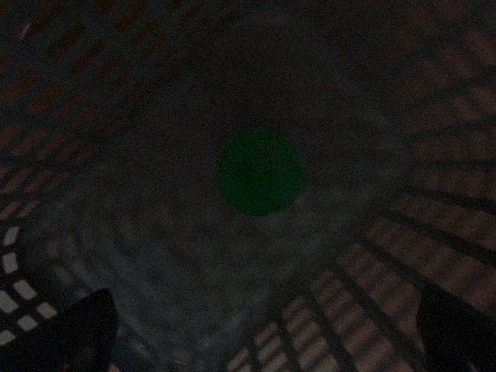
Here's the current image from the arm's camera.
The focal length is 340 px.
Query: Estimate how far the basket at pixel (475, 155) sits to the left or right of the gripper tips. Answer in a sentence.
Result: Lining my fingers up with the basket at pixel (475, 155) takes a sideways move of 15.8 centimeters right.
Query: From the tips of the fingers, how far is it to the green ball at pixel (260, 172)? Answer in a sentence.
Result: Right now, the green ball at pixel (260, 172) is 15.9 centimeters from the gripper tips.
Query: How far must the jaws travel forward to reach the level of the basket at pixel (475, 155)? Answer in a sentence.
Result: Moving straight along its axis, the tool tip reaches the level of the basket at pixel (475, 155) after 16.9 centimeters.
